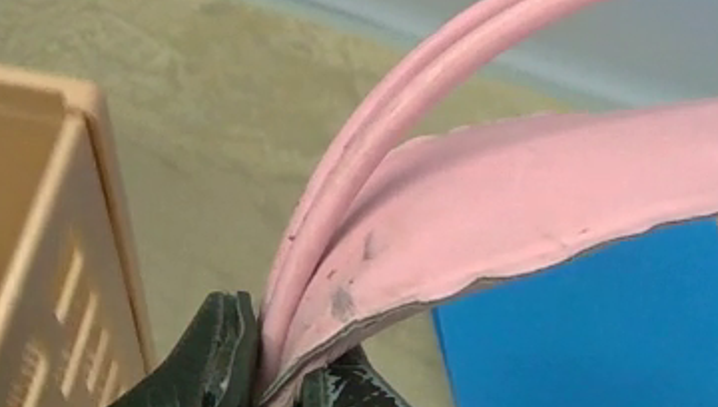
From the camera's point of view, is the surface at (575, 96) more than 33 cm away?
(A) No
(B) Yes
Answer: B
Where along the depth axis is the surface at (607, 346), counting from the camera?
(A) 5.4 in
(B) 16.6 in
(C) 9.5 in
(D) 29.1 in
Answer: B
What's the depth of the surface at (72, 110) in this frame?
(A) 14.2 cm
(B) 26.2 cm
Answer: A
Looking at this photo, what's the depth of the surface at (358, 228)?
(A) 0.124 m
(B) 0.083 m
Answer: A
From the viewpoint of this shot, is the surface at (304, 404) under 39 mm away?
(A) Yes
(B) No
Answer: B
